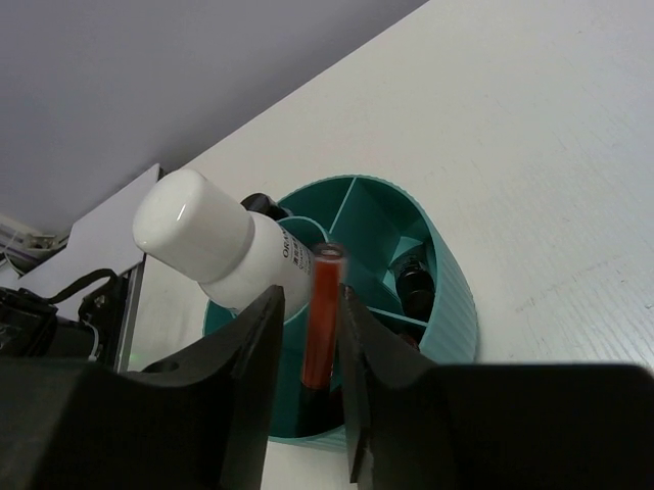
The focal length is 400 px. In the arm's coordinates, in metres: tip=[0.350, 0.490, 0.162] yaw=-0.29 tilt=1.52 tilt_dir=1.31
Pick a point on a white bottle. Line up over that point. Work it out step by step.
White bottle: at (220, 245)
Where the gripper would land: (322, 305)
Gap right in the image ≈ -0.023 m
Gap up in the image ≈ 0.013 m
Image right, in the arm's axes = (cos(yaw), sin(yaw)) = (cos(-0.29), sin(-0.29)) = (0.958, -0.286)
Image up, in the arm's axes = (-sin(yaw), cos(yaw)) = (0.286, 0.958)
Move = gap right · image right + gap up · image up = -0.023 · (0.958, -0.286) + 0.013 · (0.286, 0.958) = (-0.018, 0.019) m
New position = tip + move = (0.350, 0.490) + (-0.018, 0.019) = (0.332, 0.509) m
Distance to move = √((-0.018)² + 0.019²) = 0.026 m
Lined up before moving (within 0.02 m)? 0.026 ≥ 0.02, so no
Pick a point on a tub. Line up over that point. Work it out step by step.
Tub: at (450, 296)
Where the gripper would land: (322, 305)
Gap right in the image ≈ 0.040 m
Gap up in the image ≈ 0.014 m
Image right, in the arm's axes = (cos(yaw), sin(yaw)) = (cos(-0.29), sin(-0.29)) = (0.958, -0.286)
Image up, in the arm's axes = (-sin(yaw), cos(yaw)) = (0.286, 0.958)
Move = gap right · image right + gap up · image up = 0.040 · (0.958, -0.286) + 0.014 · (0.286, 0.958) = (0.042, 0.002) m
New position = tip + move = (0.350, 0.490) + (0.042, 0.002) = (0.392, 0.492) m
Distance to move = √(0.042² + 0.002²) = 0.042 m
Lined up before moving (within 0.02 m)? 0.042 ≥ 0.02, so no
